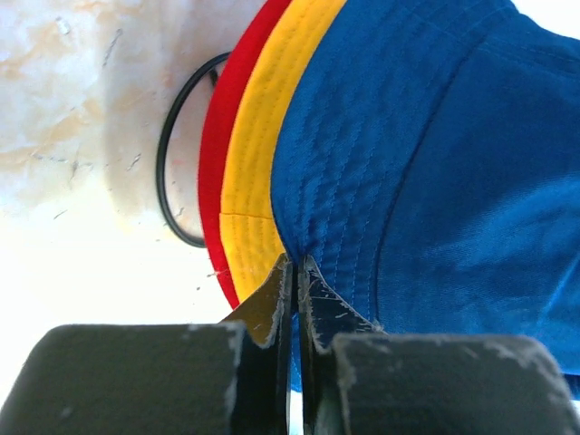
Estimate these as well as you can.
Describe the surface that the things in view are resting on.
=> They are on a pale, cream-and-white surface with a mottled, marble-like look.
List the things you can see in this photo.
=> There is a blue cloth, yellow and red fabric edges beside it, a thin black loop, and the black gripper fingers.
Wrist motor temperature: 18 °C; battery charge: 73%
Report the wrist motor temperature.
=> The wrist motor temperature is 18 °C.
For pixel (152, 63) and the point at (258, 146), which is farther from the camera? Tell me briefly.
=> Pixel (152, 63), I'd say.
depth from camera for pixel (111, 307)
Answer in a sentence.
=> Its depth is about 20.9 centimetres.
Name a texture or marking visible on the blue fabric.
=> Stitched seam lines
